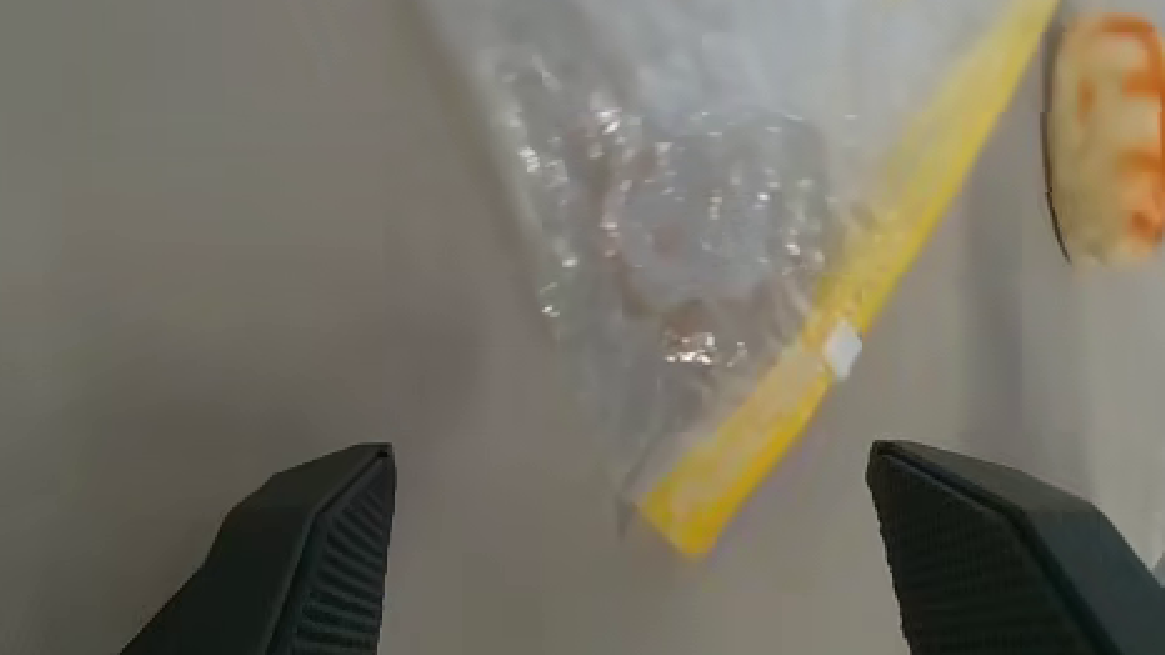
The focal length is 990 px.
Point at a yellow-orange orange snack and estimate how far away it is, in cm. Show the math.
Location: (1118, 116)
Endpoints: (1120, 16), (1120, 261)
Apparent size = 261 − 16 = 245 px
Real size ≈ 8.6 cm
Depth = focal length × real size ÷ apparent size = 990 × 8.6 ÷ 245 = 34.8 cm
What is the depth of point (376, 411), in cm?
11.2
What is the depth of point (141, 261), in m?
0.09
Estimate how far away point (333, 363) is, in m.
0.11
